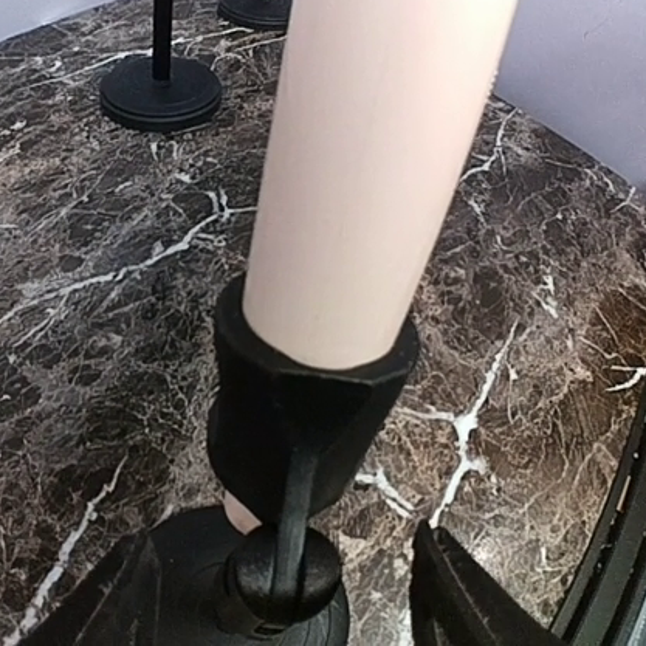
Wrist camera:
What is the forward (approach-axis) distance from the jaw tips to the stand located at (x=158, y=92)?
a) 40 centimeters
b) 88 centimeters
c) 18 centimeters
a) 40 centimeters
Is the target, the stand located at (x=158, y=92), left or right of where the fingers are?
a) right
b) left
b) left
